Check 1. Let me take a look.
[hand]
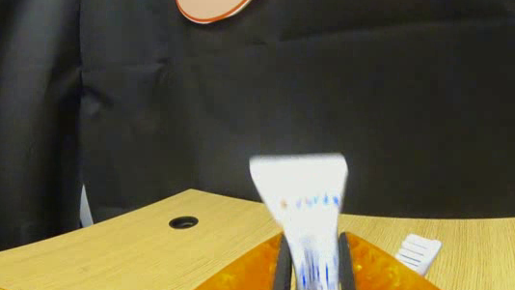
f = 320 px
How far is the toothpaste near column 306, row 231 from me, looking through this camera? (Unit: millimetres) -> Approx. 137 mm
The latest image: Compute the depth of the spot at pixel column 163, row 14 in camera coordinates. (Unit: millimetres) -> Approx. 554 mm
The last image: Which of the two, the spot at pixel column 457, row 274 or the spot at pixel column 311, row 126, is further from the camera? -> The spot at pixel column 311, row 126
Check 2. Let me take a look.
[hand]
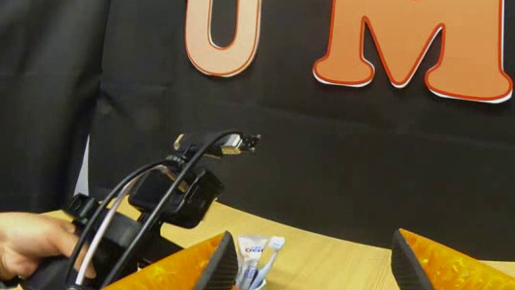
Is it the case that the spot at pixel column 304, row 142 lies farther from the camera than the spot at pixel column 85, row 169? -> No
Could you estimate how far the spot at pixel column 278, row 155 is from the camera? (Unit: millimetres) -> Approx. 651 mm
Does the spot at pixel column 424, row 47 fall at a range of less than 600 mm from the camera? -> Yes
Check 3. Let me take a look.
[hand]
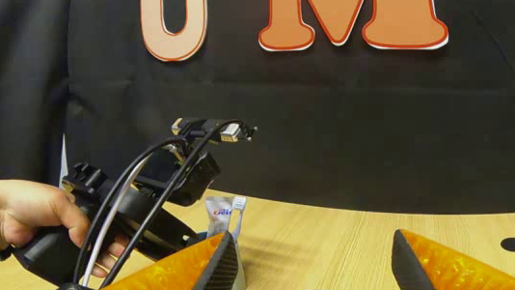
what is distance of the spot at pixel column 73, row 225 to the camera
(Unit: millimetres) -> Approx. 232 mm
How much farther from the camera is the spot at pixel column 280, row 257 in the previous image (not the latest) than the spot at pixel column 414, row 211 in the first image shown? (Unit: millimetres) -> 180 mm
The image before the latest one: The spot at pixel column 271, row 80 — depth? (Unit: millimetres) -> Approx. 612 mm
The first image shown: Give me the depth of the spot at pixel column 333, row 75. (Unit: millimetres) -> Approx. 383 mm
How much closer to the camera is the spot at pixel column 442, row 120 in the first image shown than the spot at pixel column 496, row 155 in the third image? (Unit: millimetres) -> 114 mm
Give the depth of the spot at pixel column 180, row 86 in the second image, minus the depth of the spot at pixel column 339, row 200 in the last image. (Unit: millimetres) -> 158 mm
